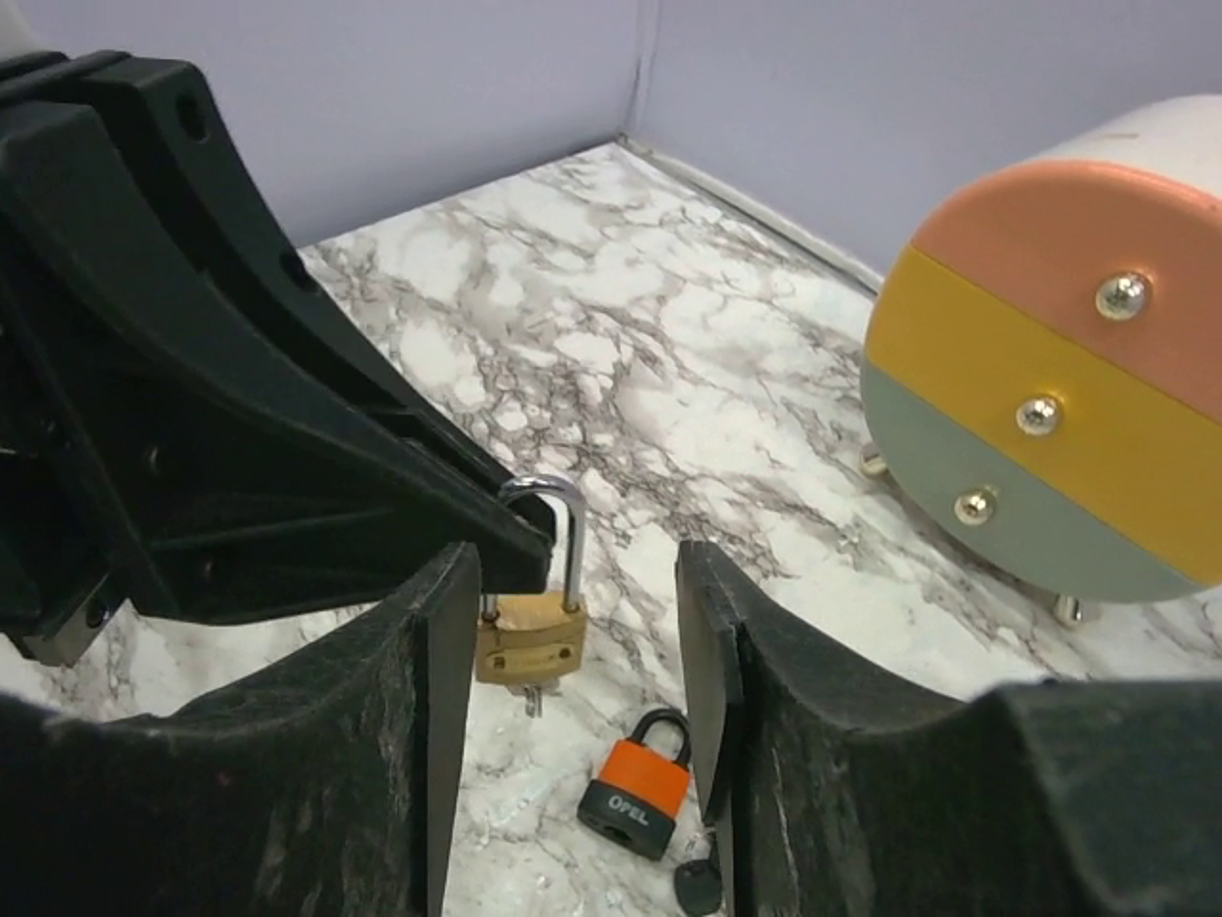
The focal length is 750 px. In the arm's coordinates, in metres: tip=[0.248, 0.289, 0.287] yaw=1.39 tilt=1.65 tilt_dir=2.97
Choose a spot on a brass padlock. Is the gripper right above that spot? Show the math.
Brass padlock: at (531, 635)
Going straight down, the gripper lands at: (559, 909)
Error right in the picture ≈ -0.010 m
Error up in the picture ≈ 0.012 m
Picture right, in the arm's axes = (cos(yaw), sin(yaw)) = (cos(1.39), sin(1.39)) = (0.180, 0.984)
Picture up, in the arm's axes = (-sin(yaw), cos(yaw)) = (-0.984, 0.180)
Move = error right × picture right + error up × picture up = -0.010 × (0.180, 0.984) + 0.012 × (-0.984, 0.180) = (-0.014, -0.008) m
Target = tip + move = (0.248, 0.289) + (-0.014, -0.008) = (0.234, 0.281) m
Distance to move = √((-0.014)² + (-0.008)²) = 0.016 m
Lined up (within 0.02 m)? 0.016 < 0.02, so yes
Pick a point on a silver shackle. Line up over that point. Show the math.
Silver shackle: at (527, 486)
Going straight down, the gripper lands at: (559, 909)
Error right in the picture ≈ -0.012 m
Error up in the picture ≈ 0.020 m
Picture right, in the arm's axes = (cos(yaw), sin(yaw)) = (cos(1.39), sin(1.39)) = (0.180, 0.984)
Picture up, in the arm's axes = (-sin(yaw), cos(yaw)) = (-0.984, 0.180)
Move = error right × picture right + error up × picture up = -0.012 × (0.180, 0.984) + 0.020 × (-0.984, 0.180) = (-0.022, -0.008) m
Target = tip + move = (0.248, 0.289) + (-0.022, -0.008) = (0.226, 0.281) m
Distance to move = √((-0.022)² + (-0.008)²) = 0.023 m
Lined up already (within 0.02 m)? 0.023 ≥ 0.02, so no
